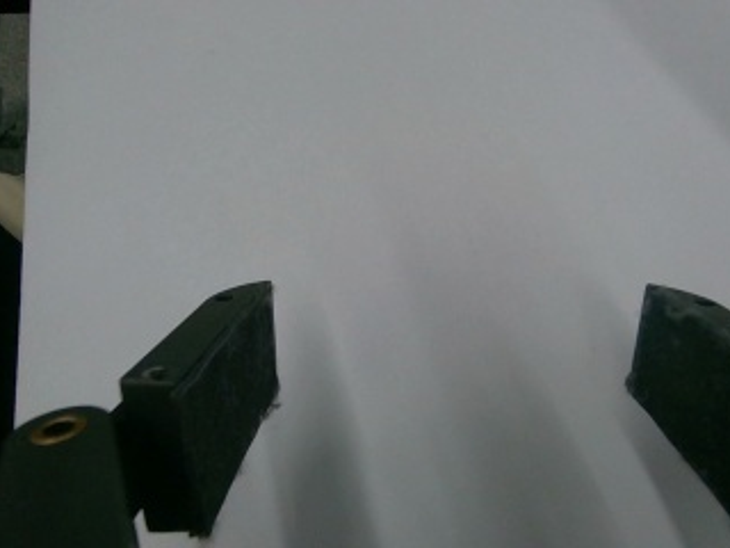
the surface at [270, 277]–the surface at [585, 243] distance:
0.092 m
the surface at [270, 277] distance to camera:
0.143 m
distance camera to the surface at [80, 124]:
0.183 m
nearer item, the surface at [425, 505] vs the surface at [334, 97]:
The surface at [425, 505]
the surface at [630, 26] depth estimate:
0.201 m
